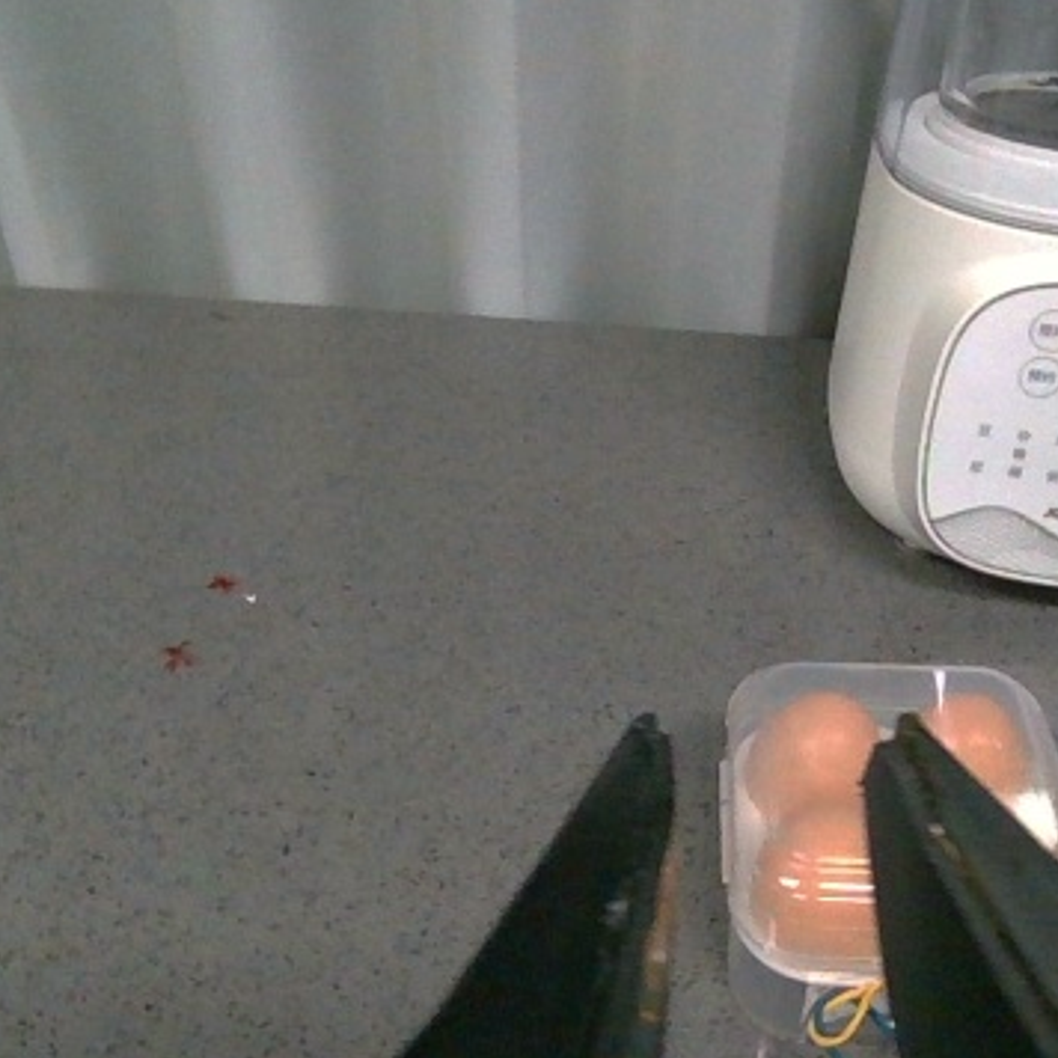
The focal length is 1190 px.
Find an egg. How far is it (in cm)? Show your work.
Pixel: (812, 750)
Edge pixels: (795, 701), (822, 798)
Size in pixels = √((822 − 795)² + (798 − 701)²) = 101 px
Real size ≈ 3.0 cm
Depth = focal length × real size / size in pixels = 1190 × 3.0 / 101 = 35.3 cm
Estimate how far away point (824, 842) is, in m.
0.317
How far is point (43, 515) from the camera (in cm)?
53.0
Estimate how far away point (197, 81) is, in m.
0.671
